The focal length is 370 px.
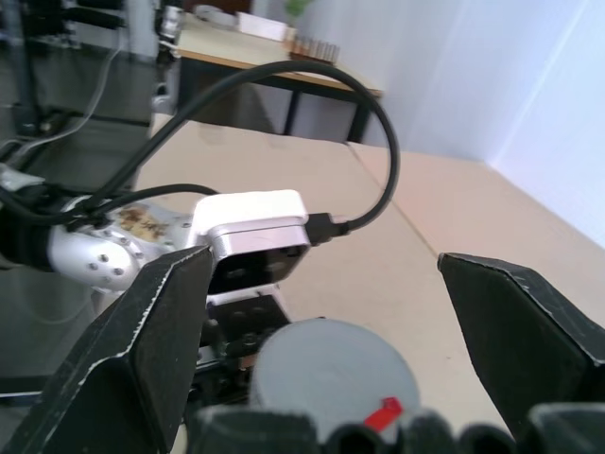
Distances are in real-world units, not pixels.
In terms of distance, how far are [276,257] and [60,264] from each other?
0.521 ft

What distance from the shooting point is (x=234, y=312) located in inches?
7.15

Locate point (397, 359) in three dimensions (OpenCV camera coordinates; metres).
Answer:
(0.033, 0.045, 0.123)

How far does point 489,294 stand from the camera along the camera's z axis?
0.079m

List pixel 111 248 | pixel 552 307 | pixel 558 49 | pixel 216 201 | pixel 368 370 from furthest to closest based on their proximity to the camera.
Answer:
1. pixel 558 49
2. pixel 111 248
3. pixel 216 201
4. pixel 368 370
5. pixel 552 307

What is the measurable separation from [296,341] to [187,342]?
0.053 metres

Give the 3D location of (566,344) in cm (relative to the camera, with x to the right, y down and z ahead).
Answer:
(4.3, 1.9, 6.0)

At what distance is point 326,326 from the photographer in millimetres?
131

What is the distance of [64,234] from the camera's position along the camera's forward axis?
227 millimetres

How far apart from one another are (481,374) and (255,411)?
5.7 centimetres

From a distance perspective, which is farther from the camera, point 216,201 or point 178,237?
point 178,237

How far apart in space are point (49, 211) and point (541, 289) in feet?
0.876

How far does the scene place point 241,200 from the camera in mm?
156

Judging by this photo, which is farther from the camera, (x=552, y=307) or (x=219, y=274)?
(x=219, y=274)

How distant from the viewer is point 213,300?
7.36 inches

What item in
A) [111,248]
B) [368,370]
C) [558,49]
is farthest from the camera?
[558,49]

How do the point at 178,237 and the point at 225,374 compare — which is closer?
the point at 225,374

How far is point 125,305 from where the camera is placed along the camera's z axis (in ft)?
0.212

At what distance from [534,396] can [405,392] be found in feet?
0.167

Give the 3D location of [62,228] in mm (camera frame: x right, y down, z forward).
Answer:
(-145, 2, 227)

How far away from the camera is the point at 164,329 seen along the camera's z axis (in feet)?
0.219

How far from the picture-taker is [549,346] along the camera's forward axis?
0.063m

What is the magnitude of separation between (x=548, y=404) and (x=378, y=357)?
0.063 metres
